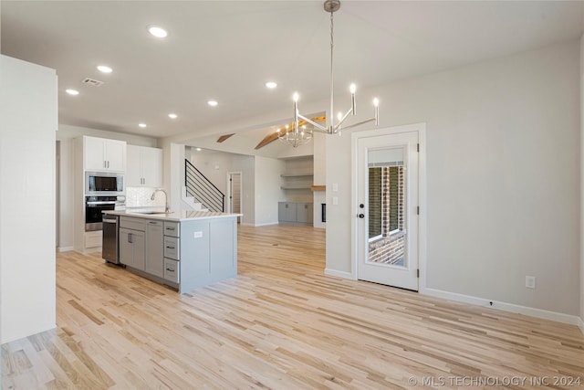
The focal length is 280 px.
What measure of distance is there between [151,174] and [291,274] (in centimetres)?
484

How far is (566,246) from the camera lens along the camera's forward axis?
2.69 metres

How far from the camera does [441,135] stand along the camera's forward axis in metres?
3.33

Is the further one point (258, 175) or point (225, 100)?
point (258, 175)

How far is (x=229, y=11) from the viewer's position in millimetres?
2248

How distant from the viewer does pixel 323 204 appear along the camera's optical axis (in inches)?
390

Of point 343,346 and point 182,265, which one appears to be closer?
point 343,346

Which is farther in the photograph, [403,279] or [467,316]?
[403,279]

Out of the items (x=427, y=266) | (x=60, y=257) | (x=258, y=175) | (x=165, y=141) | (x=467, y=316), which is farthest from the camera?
(x=258, y=175)

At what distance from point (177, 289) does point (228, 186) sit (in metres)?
8.24

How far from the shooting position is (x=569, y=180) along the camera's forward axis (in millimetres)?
2658

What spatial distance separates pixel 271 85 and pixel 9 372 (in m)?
3.68

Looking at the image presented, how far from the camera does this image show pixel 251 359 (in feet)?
6.85

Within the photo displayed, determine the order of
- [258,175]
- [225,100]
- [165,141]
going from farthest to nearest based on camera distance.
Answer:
[258,175]
[165,141]
[225,100]

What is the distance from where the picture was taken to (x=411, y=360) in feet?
6.82

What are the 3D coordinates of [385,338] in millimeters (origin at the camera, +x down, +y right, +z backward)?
(1213, 792, -2391)

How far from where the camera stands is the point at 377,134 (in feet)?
12.3

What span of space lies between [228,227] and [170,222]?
788 mm

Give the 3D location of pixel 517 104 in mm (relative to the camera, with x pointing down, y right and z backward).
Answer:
(-927, 2317, -2896)

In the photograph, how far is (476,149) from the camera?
10.2ft

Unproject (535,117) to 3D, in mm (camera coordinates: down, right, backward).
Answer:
(-772, 2421, -2811)

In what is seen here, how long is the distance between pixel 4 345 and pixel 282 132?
8.11 metres

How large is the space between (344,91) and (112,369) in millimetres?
3880
